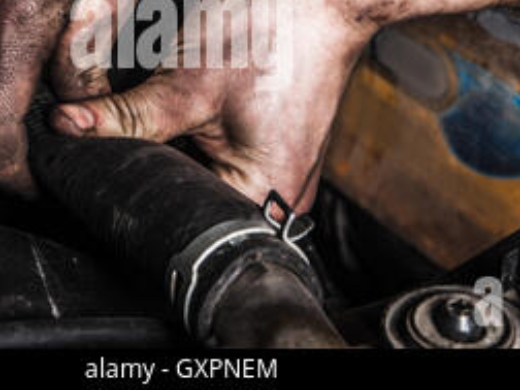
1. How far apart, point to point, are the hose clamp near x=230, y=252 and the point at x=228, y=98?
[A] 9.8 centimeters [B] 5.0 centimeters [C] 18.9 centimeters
[C] 18.9 centimeters
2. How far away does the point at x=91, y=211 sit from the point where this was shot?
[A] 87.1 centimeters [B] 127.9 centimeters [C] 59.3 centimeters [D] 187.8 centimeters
[C] 59.3 centimeters
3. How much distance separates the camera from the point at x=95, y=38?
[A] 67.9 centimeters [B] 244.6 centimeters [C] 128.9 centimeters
[A] 67.9 centimeters
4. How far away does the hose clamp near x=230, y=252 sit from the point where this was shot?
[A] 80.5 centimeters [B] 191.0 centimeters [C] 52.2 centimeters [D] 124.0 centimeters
[C] 52.2 centimeters
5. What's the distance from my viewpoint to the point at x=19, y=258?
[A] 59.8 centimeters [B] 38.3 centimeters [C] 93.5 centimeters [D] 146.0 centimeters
[A] 59.8 centimeters
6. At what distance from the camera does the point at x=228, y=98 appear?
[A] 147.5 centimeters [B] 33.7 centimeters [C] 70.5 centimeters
[C] 70.5 centimeters
